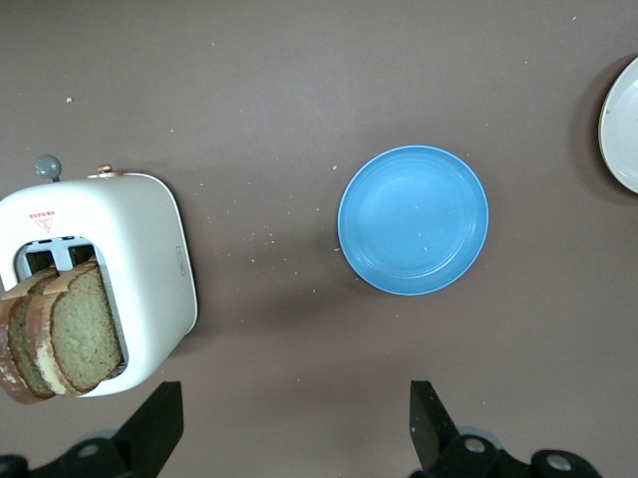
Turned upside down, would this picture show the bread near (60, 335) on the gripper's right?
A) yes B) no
A) yes
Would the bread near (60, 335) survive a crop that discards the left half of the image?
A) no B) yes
A) no
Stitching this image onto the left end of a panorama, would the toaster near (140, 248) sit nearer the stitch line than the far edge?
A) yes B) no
B) no
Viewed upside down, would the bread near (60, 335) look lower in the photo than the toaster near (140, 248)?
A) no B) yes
A) no
